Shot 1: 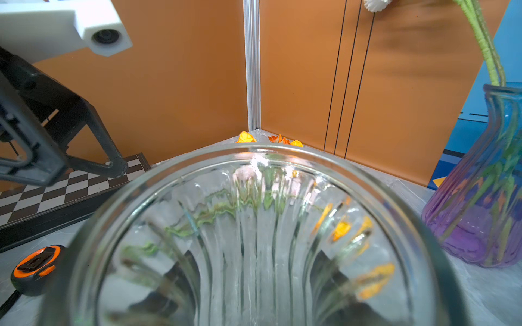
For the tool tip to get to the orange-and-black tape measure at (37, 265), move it 11.4 inches to the left, 5.7 inches down and 3.9 inches forward.
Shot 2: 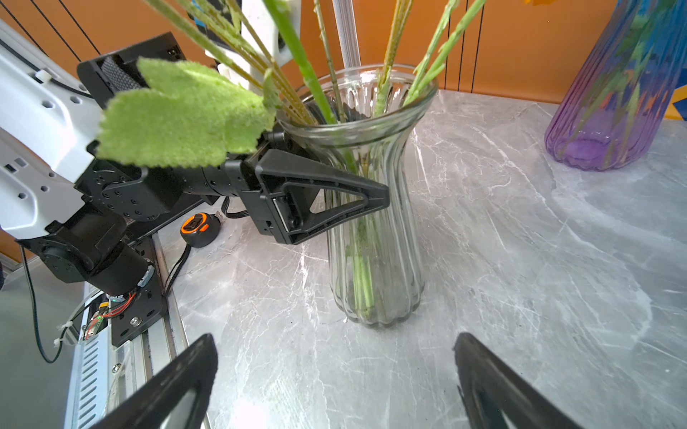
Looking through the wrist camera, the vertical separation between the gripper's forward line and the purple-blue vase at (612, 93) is 2.8 inches up.
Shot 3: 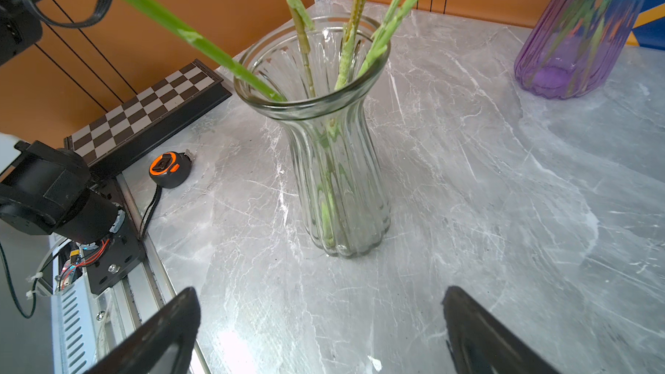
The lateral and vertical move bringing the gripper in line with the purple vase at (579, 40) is 13.1 inches to the right and 2.8 inches up.
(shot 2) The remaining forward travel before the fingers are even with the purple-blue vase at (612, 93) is 9.9 inches.
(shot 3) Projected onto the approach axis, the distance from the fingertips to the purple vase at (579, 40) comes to 10.9 inches.
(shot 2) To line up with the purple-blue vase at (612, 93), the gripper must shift right.
